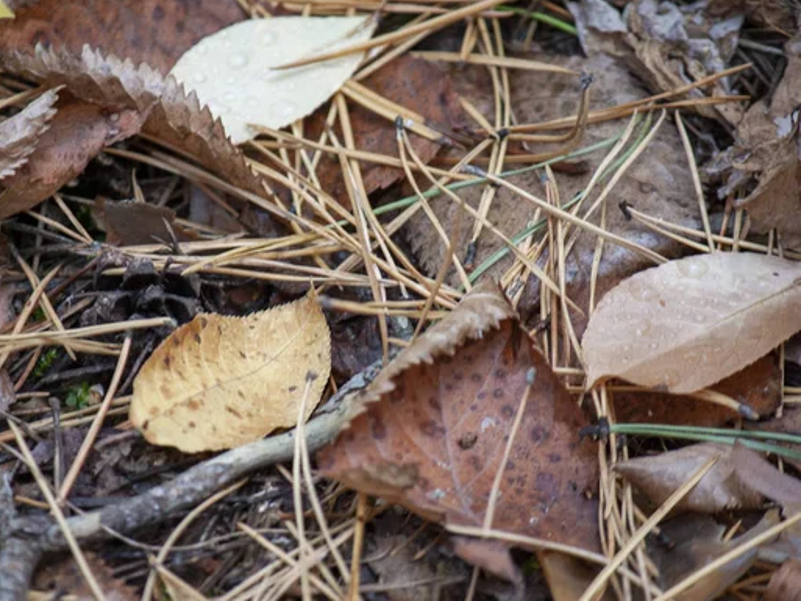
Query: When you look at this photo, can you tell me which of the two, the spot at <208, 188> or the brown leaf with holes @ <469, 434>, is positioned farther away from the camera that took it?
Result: spot at <208, 188>
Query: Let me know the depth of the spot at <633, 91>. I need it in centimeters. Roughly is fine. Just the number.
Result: 32
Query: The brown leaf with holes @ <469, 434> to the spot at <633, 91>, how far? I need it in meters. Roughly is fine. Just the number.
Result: 0.12
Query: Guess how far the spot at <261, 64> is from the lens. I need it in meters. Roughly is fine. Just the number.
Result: 0.32
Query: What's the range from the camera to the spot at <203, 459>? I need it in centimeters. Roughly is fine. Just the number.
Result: 27
